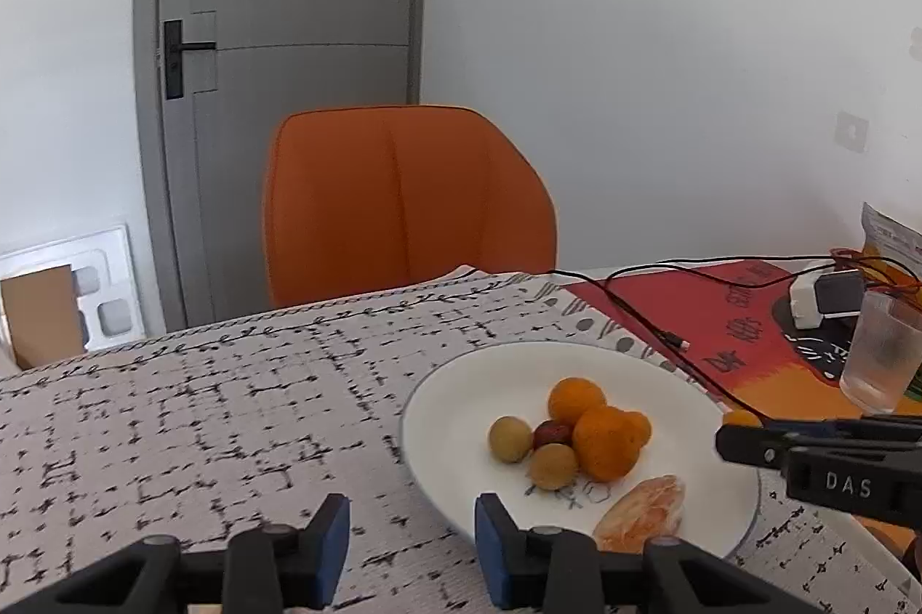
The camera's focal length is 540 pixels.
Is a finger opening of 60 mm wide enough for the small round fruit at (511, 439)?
Yep.

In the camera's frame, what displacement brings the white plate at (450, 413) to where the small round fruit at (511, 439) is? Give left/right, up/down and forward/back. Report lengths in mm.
Right by 34 mm, down by 14 mm and back by 15 mm.

